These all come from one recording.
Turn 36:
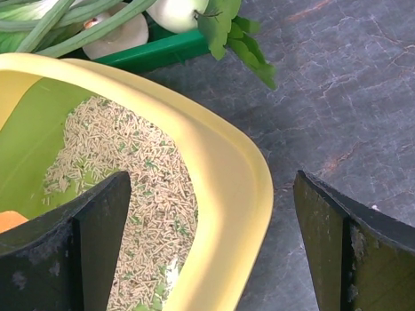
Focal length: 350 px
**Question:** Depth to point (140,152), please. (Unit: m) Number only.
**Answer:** 0.382

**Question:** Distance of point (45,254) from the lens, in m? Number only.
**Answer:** 0.077

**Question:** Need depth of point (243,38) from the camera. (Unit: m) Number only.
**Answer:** 0.290

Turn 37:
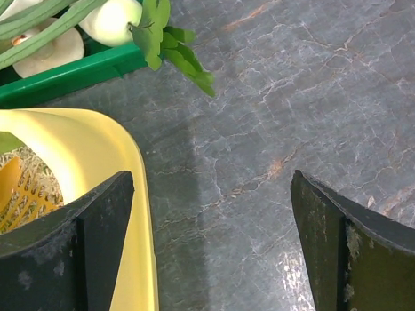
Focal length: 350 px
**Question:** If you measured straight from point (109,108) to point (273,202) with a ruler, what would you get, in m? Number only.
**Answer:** 0.204

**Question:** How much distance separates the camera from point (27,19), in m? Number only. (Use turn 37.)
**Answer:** 0.301

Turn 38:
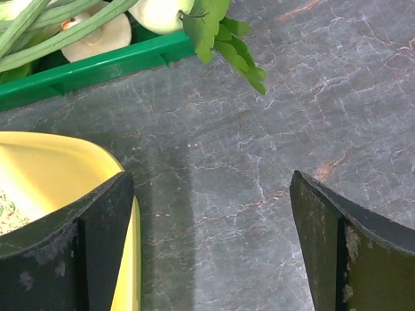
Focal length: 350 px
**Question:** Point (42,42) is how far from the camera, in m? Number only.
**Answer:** 0.305

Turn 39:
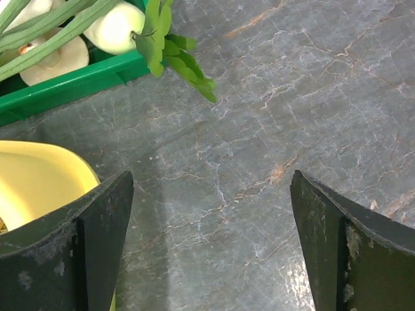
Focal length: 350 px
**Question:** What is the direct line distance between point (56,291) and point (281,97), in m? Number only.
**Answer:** 0.326

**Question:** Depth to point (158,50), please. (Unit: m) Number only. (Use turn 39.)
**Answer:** 0.274

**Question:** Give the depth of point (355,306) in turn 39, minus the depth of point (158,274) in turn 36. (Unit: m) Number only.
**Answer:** -0.274

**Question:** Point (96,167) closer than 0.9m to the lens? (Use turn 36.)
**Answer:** yes

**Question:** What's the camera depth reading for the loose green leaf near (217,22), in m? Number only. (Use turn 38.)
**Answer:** 0.234

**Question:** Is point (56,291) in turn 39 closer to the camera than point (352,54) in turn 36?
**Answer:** yes

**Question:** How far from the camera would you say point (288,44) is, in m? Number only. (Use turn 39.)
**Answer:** 0.383

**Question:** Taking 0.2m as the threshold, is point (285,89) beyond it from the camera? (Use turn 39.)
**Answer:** yes

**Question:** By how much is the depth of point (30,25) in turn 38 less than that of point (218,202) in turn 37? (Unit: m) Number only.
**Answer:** 0.056

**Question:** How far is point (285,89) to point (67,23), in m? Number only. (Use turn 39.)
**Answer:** 0.235

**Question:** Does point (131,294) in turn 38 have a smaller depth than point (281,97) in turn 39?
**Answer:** yes

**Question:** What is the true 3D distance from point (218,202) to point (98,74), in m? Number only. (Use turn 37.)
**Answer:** 0.186

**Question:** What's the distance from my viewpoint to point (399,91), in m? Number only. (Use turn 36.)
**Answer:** 0.338

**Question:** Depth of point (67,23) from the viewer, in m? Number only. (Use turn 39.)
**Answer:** 0.341

